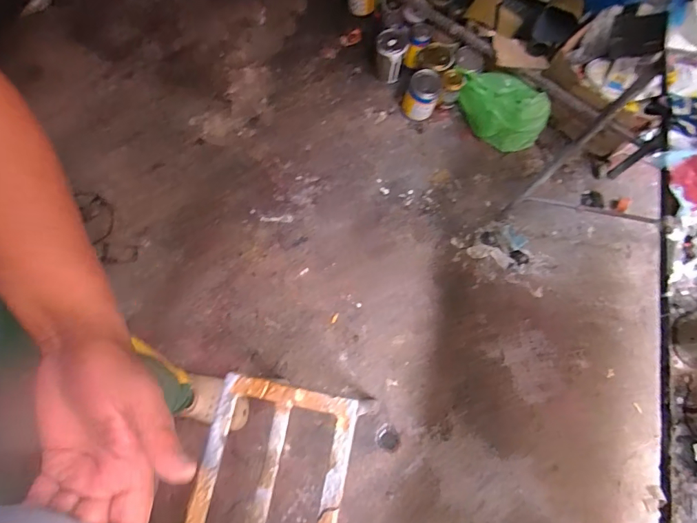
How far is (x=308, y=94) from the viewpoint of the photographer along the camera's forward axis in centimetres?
143.5

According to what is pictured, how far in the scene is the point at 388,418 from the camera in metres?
1.15

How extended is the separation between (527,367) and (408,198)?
2.006ft

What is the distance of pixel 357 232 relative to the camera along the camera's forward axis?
130.9 centimetres

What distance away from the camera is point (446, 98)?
1413mm

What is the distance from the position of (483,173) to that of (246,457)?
111.8cm

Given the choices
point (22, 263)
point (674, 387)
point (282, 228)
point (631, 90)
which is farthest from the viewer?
point (282, 228)

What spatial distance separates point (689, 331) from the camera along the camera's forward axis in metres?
0.54

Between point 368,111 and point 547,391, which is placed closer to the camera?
point 547,391

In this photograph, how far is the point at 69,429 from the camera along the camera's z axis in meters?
0.28

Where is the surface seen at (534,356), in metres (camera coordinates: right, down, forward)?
(0.529, 0.272, 1.199)

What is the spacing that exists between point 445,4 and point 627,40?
576 millimetres

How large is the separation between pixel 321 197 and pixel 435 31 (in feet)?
2.16

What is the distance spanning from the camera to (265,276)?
4.154 ft

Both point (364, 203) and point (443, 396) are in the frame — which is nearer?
point (443, 396)

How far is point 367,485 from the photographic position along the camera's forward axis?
1.09m

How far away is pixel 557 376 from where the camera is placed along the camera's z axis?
1.18m

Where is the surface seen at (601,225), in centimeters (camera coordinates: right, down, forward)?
(79.1, -11.3, 131.4)

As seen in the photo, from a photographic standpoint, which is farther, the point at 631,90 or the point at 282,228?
the point at 282,228

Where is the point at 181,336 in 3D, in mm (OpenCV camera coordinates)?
(-478, 214, 1202)

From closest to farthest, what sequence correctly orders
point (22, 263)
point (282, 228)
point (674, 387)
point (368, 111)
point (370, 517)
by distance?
point (22, 263) → point (674, 387) → point (370, 517) → point (282, 228) → point (368, 111)

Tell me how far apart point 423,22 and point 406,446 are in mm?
1322

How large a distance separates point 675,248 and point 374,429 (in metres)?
0.83
